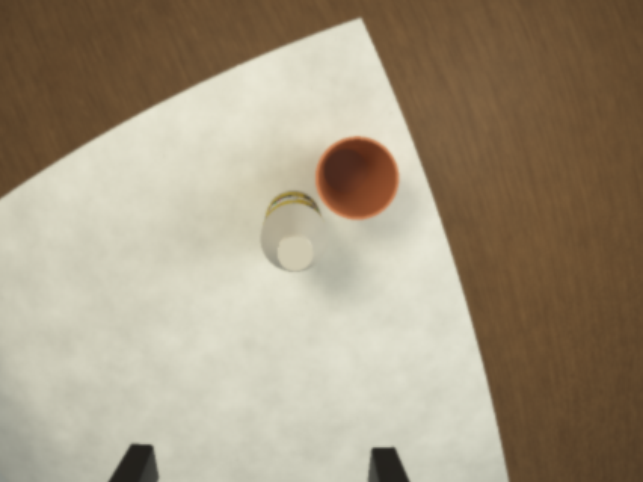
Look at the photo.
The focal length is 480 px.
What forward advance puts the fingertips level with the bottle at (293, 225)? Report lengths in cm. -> That'd be 29.8 centimetres.
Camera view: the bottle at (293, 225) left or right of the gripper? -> That's right.
